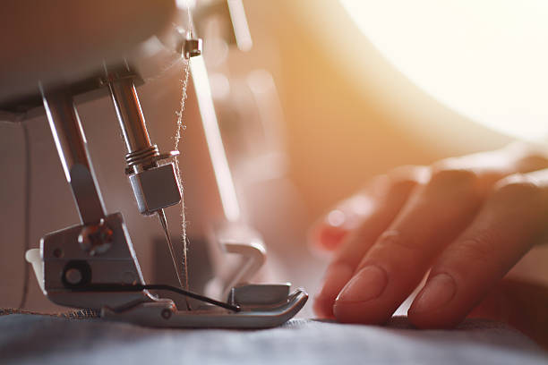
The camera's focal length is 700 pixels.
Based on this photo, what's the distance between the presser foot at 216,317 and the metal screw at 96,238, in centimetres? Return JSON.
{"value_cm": 2.2}
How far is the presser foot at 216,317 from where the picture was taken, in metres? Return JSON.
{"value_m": 0.107}
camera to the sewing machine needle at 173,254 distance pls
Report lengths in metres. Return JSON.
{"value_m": 0.111}
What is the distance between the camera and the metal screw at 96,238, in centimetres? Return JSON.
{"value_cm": 10.5}
